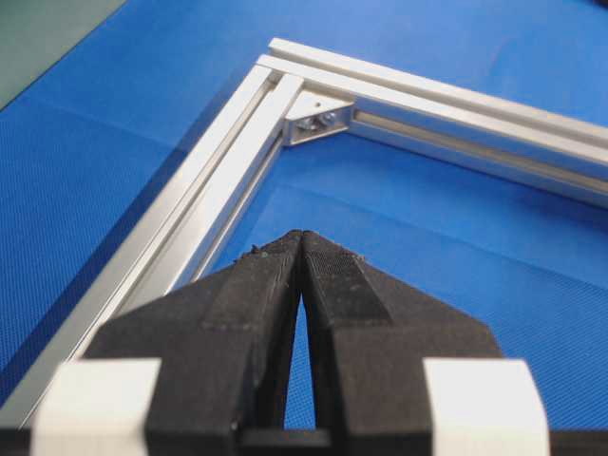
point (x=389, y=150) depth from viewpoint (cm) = 32.8
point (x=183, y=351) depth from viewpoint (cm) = 7.2
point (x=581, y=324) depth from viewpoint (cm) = 26.2
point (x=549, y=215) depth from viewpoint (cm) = 30.4
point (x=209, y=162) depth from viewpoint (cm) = 27.5
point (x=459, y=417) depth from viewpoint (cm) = 6.2
